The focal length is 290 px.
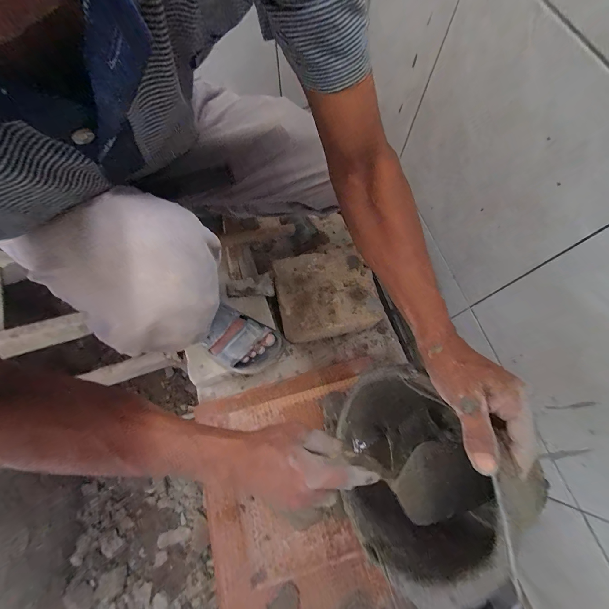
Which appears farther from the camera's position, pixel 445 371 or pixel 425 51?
pixel 425 51

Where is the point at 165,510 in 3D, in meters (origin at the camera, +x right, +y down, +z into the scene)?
(-0.584, 0.865, 1.213)

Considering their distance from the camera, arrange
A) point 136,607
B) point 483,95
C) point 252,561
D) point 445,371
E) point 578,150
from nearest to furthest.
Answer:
point 445,371 → point 578,150 → point 483,95 → point 252,561 → point 136,607

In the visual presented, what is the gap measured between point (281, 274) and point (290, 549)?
20.97 inches

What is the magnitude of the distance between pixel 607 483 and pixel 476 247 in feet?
1.40

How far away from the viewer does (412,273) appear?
0.30 metres

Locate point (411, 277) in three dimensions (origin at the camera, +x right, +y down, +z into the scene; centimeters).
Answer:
(11.0, -2.8, 29.7)

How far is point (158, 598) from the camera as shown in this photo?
1.08 m

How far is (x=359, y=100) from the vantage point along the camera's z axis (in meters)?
0.27

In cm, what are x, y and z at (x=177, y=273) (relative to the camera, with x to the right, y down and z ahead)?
(-8.7, -2.1, 19.8)

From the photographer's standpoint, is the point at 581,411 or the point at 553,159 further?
the point at 581,411

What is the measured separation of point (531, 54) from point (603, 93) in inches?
4.34

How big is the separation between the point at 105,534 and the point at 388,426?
1.36m

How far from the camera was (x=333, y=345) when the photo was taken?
2.250ft

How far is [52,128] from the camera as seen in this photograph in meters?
0.16

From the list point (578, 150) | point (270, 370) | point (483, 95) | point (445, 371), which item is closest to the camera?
point (445, 371)

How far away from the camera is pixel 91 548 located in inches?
43.47

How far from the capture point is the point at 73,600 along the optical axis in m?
1.06

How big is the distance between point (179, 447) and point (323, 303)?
1.432ft

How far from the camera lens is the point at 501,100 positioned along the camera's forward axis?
16.69 inches

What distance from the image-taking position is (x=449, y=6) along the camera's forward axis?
0.46 meters

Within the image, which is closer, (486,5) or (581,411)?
(486,5)

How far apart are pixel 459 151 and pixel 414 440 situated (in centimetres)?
51.2
